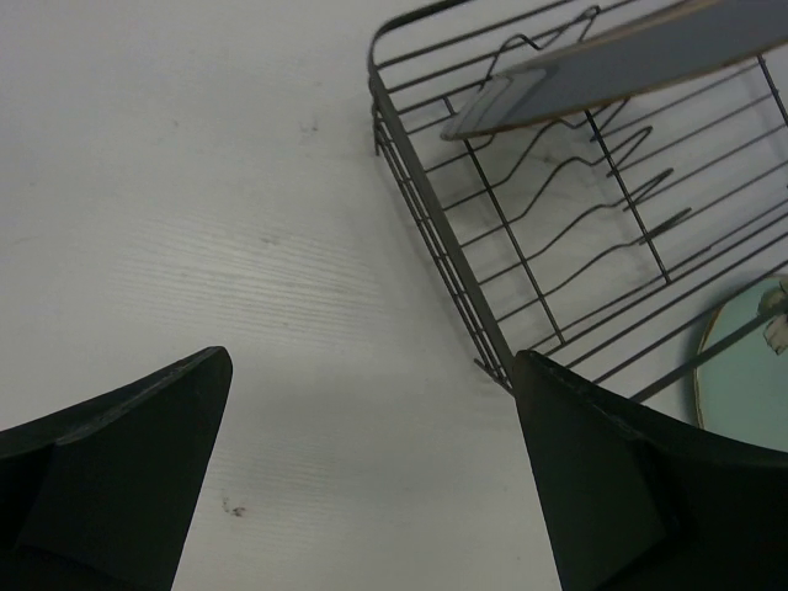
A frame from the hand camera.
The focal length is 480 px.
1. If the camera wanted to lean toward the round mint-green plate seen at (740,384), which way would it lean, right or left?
right
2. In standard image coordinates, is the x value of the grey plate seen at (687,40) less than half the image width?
no
